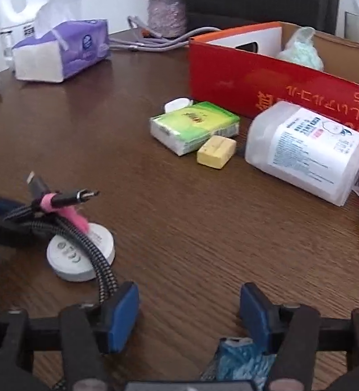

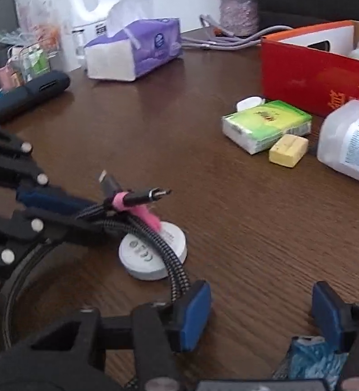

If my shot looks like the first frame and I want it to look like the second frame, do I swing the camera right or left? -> Left
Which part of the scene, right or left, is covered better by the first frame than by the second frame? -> Right
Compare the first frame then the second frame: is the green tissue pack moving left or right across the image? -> Right
